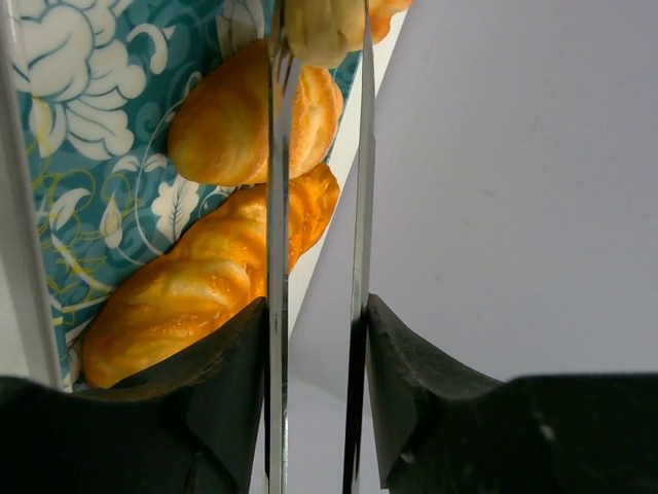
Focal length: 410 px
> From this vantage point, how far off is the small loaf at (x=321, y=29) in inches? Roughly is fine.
6 in.
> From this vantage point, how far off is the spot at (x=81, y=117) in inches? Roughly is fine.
5 in.
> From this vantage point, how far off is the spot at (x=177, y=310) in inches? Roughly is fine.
7 in.
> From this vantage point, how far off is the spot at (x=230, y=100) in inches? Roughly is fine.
7 in.
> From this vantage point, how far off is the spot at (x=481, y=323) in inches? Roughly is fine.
22 in.
